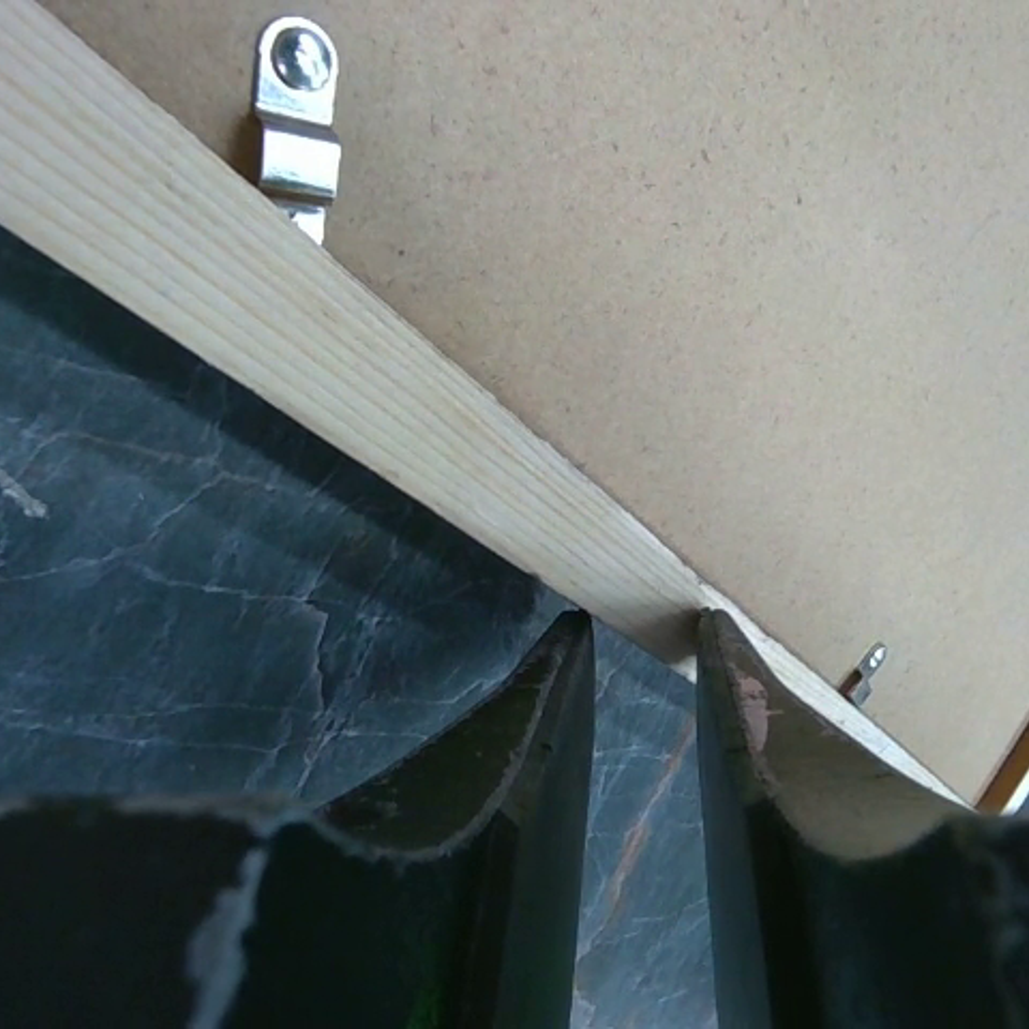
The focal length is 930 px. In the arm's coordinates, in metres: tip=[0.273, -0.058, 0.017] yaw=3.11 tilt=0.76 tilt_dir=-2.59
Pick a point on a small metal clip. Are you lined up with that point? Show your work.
Small metal clip: pixel (294, 65)
Going straight down, the gripper lands at: (641, 633)
Error right in the image ≈ -0.040 m
Error up in the image ≈ 0.084 m
Image right, in the arm's axes = (cos(yaw), sin(yaw)) = (cos(3.11), sin(3.11)) = (-1.000, 0.032)
Image up, in the arm's axes = (-sin(yaw), cos(yaw)) = (-0.032, -1.000)
Move = error right * image right + error up * image up = -0.040 * (-1.000, 0.032) + 0.084 * (-0.032, -1.000) = (0.037, -0.085) m
New position = tip + move = (0.273, -0.058) + (0.037, -0.085) = (0.310, -0.143) m
Length of the move = sqrt(0.037^2 + (-0.085)^2) = 0.093 m
Lined up (within 0.02 m)? 0.093 >= 0.02, so no
